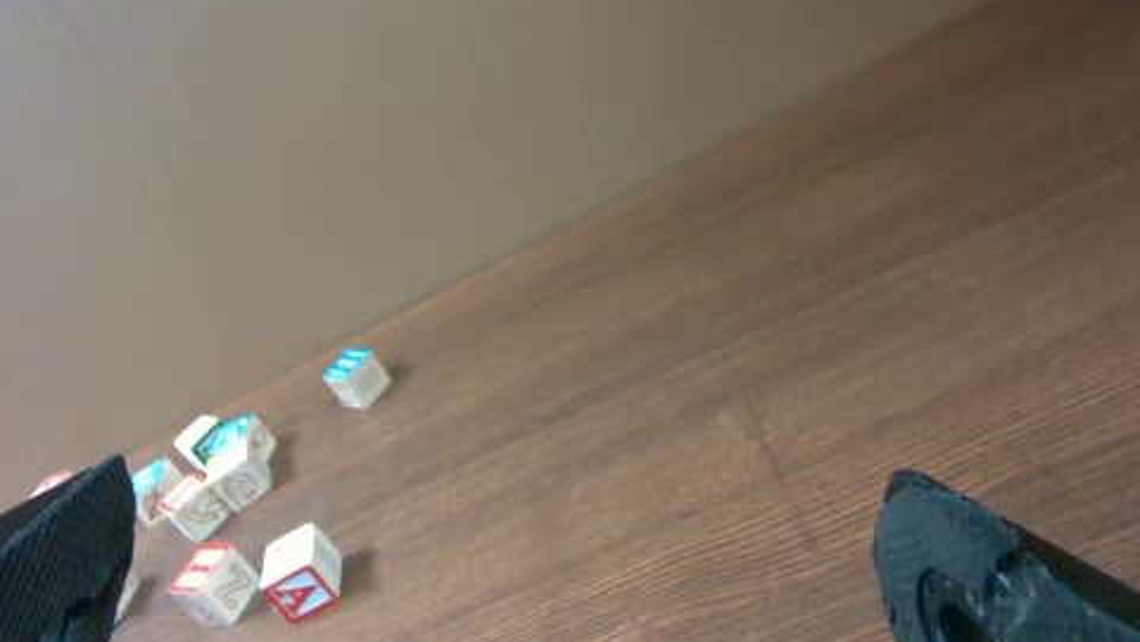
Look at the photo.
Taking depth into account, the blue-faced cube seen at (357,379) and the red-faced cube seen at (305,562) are 172mm apart.
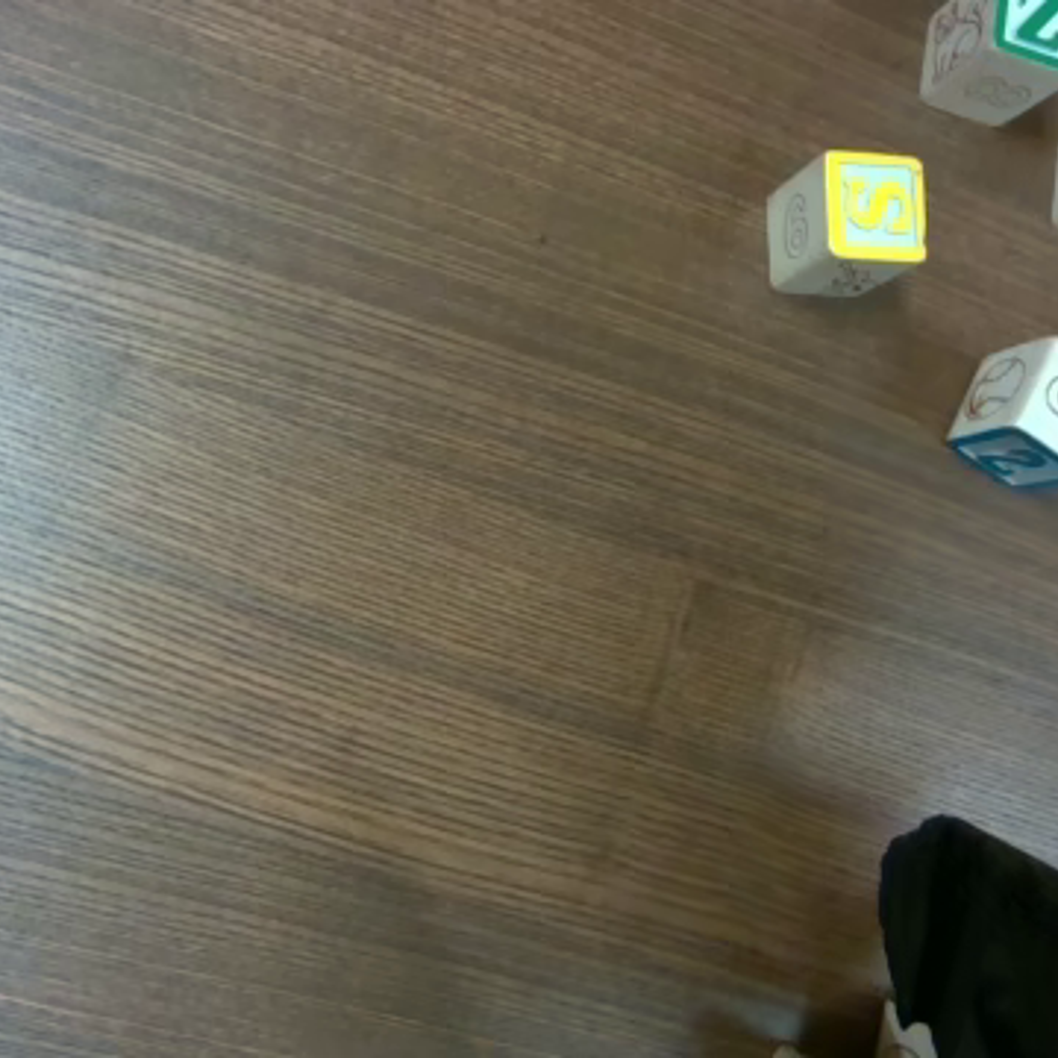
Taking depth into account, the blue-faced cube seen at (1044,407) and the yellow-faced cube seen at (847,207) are 78mm apart.
